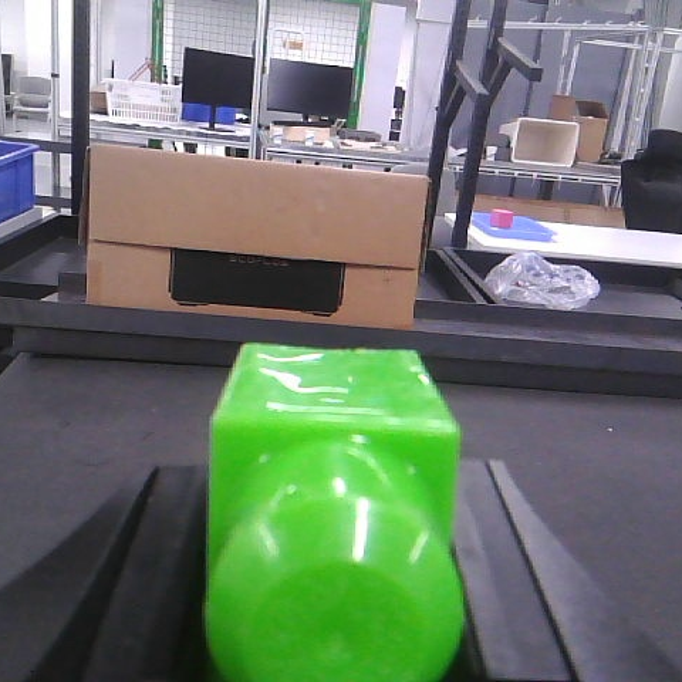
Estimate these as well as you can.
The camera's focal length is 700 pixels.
> The cardboard box located at (216, 235) — how long is it?
[A] 66.9 cm
[B] 28.7 cm
[C] 43.8 cm
[D] 102.0 cm
C
> Could a parallel gripper set to 47 cm close around the cardboard box located at (216, 235)?
[A] Yes
[B] No
A
> which is nearer, the cardboard box located at (216, 235) or the bright green plastic block located at (336, 586)
[A] the bright green plastic block
[B] the cardboard box
A
